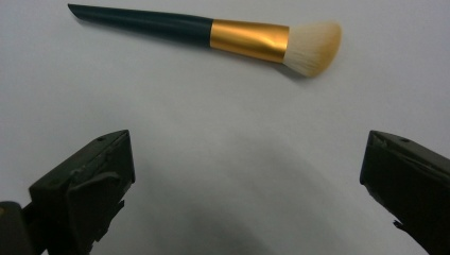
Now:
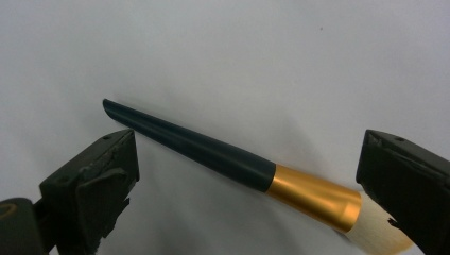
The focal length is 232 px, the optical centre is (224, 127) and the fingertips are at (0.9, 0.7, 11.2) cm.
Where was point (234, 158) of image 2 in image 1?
[177, 20]
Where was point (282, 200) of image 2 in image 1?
[223, 47]
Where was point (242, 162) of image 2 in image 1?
[184, 20]
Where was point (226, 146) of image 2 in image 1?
[171, 14]
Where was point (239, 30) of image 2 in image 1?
out of view
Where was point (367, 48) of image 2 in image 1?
out of view
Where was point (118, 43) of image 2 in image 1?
out of view
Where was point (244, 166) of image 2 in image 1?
[186, 23]
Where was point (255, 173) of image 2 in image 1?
[195, 26]
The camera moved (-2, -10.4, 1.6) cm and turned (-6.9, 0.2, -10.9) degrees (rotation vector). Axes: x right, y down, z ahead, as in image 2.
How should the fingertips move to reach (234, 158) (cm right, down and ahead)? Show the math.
In image 1: (177, 20)
Lens distortion: small
Corrected for the turn = (177, 20) rotated by (6.9, -0.2, 10.9) degrees = (198, -24)
Disparity in y = -24 - 158 = -182 px
Pixels from centre = -24 - 127 = -151 px
Depth = (focal length × move down - pixels from centre × move ahead) / disparity = (232 × (-10.4) - (-151) × 1.6) / (-182) = (-2412.8 - (-241.6)) / (-182) = -2171.2 / (-182) = 11.9 cm
Right of the camera = (x - centre x) × depth / focal length = (234 - 224) × 11.9 / 232 = 0.5 cm
Down from the camera = (y - centre y) × depth / focal length = (158 - 127) × 11.9 / 232 = 1.6 cm
From the fingertips = (right, down, depth) - fingertips = (0.5, 1.6, 11.9) - (0.9, 0.7, 11.2) = (-0.4, 0.9, 0.7) cm
Between the fingers? maybe
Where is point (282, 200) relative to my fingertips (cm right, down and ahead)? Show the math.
In image 1: (223, 47)
Lens distortion: small
Corrected for the turn = (223, 47) rotated by (6.9, -0.2, 10.9) degrees = (241, 16)
Disparity in y = 16 - 200 = -184 px
Pixels from centre = 16 - 127 = -111 px
Depth = (focal length × move down - pixels from centre × move ahead) / disparity = (232 × (-10.4) - (-111) × 1.6) / (-184) = (-2412.8 - (-177.6)) / (-184) = -2235.2 / (-184) = 12.1 cm
Right of the camera = (x - centre x) × depth / focal length = (282 - 224) × 12.1 / 232 = 3.0 cm
Down from the camera = (y - centre y) × depth / focal length = (200 - 127) × 12.1 / 232 = 3.8 cm
From the fingertips = (right, down, depth) - fingertips = (3.0, 3.8, 12.1) - (0.9, 0.7, 11.2) = (2.1, 3.1, 0.9) cm
Between the fingers? no
